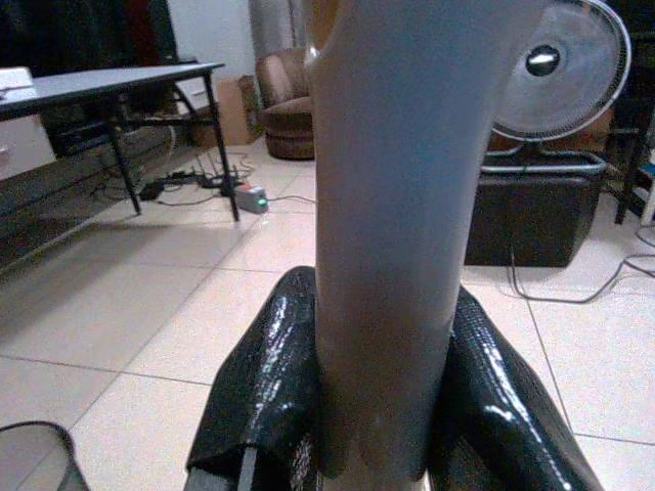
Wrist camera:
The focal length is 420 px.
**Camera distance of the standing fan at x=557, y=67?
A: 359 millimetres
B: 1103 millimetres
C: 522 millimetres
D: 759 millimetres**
B

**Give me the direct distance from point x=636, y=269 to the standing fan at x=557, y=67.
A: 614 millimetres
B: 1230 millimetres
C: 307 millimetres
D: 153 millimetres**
A

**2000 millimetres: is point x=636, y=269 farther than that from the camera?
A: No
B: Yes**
A

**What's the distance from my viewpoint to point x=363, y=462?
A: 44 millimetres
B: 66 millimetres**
B

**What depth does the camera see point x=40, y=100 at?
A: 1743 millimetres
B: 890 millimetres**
B

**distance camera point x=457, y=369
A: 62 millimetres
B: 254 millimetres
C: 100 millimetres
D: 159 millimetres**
A

